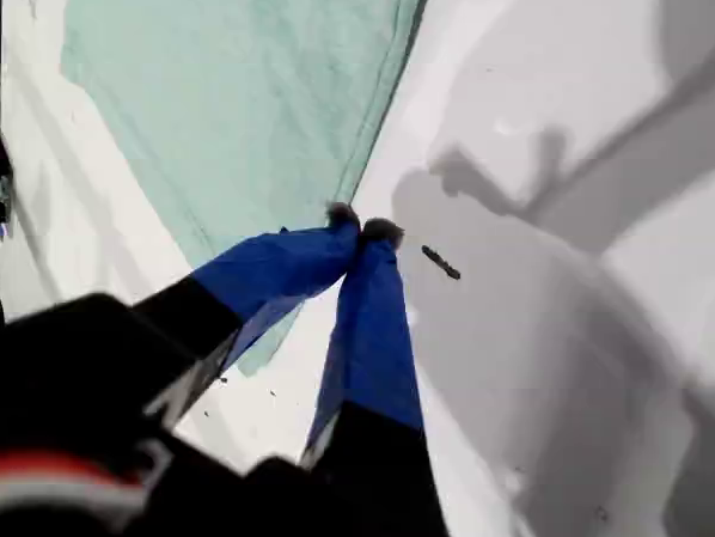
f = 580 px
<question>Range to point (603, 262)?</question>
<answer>14.2 centimeters.</answer>
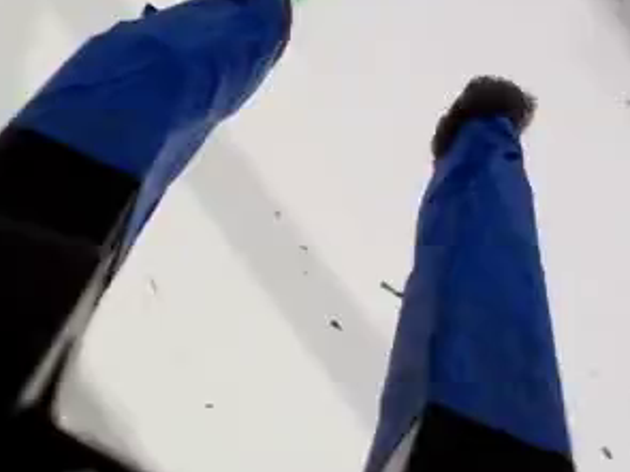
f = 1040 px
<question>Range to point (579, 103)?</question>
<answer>24.6 centimeters.</answer>
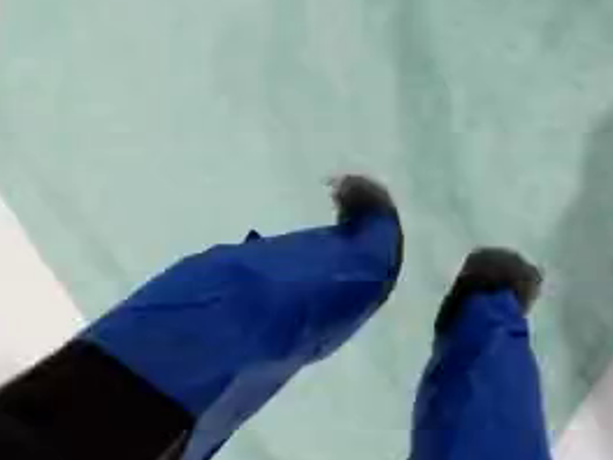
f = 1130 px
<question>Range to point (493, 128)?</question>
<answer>29.8 centimeters.</answer>
